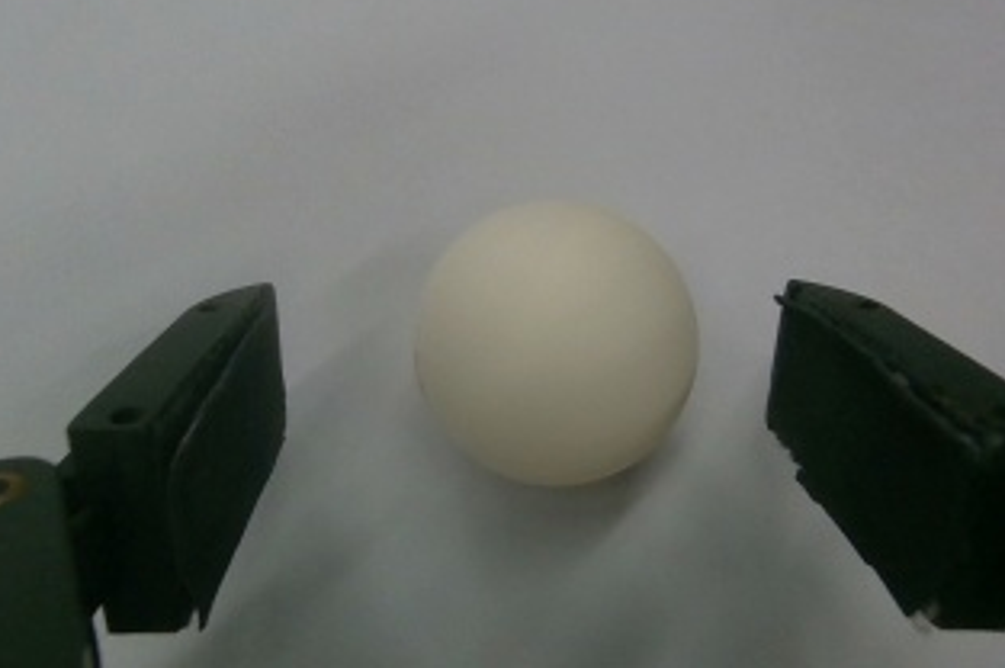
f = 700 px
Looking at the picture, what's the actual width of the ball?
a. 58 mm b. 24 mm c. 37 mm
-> c
